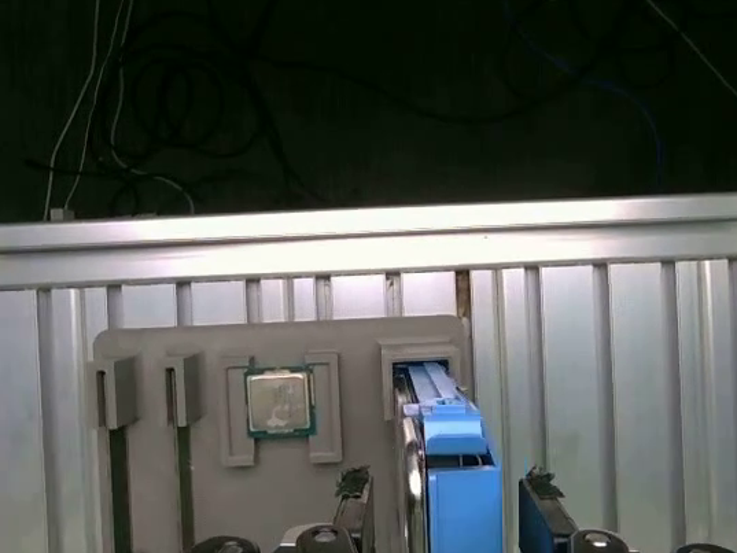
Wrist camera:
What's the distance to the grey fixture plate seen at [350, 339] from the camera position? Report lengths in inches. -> 12.0
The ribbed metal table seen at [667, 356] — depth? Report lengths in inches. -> 12.1
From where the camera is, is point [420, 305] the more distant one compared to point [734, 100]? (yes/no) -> no
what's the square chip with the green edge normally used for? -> it's normally used as a computer's processor, running programs and doing calculations.
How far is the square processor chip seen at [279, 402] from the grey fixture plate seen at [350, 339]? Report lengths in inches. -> 2.0
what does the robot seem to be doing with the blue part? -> it seems to be putting the blue part into, or taking it out of, the slot on the grey plate.
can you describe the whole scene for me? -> a grey plate with several holders sits on a ribbed silver metal surface, with a square chip in one holder and a blue part at another. dark gripper fingers reach in from the bottom on either side of the blue part. behind the metal edge it's very dark, with some loose cables visible.
